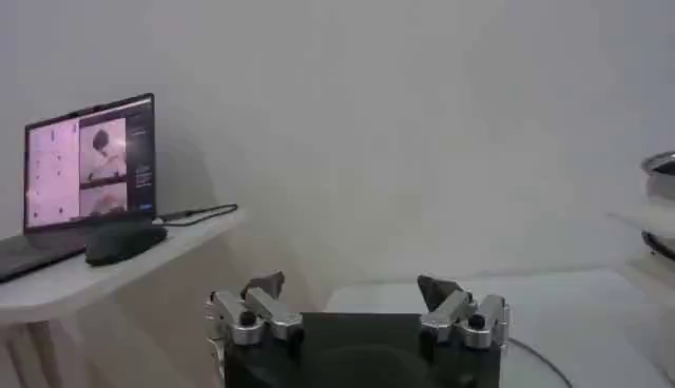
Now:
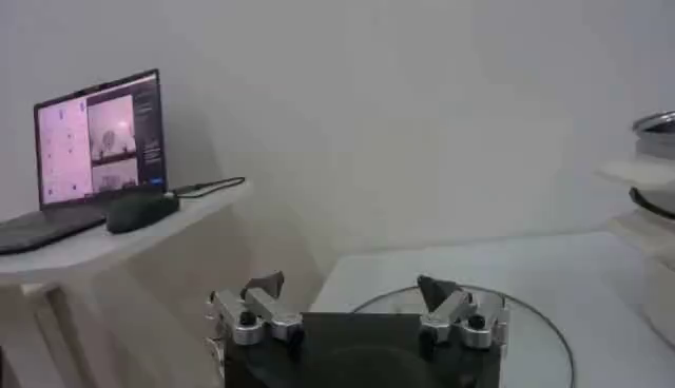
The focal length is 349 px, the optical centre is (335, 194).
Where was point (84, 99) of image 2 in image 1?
[77, 121]
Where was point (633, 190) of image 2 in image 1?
[646, 234]
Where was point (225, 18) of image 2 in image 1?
[223, 44]
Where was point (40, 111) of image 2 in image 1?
[31, 131]
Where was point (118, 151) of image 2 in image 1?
[108, 174]
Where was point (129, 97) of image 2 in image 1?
[122, 120]
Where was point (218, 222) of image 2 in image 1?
[210, 249]
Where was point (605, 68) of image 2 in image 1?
[605, 101]
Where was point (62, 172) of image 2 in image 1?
[49, 194]
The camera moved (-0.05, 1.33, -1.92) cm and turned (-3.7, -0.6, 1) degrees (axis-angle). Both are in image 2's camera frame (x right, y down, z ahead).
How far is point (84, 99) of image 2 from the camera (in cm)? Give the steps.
In image 1: (77, 121)
Lens distortion: small
With the camera's turn undone = (77, 121) rotated by (3.7, 0.6, -1) degrees = (77, 102)
Parallax in x = 77 - 84 = -7 px, too small to triangulate
Depth by eye ~ 74.8 cm
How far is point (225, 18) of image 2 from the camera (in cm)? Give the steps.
In image 1: (223, 44)
Lens distortion: small
With the camera's turn undone = (223, 44) rotated by (3.7, 0.6, -1) degrees = (221, 19)
Parallax in x = 221 - 225 = -4 px, too small to triangulate
Depth by eye ~ 72.6 cm
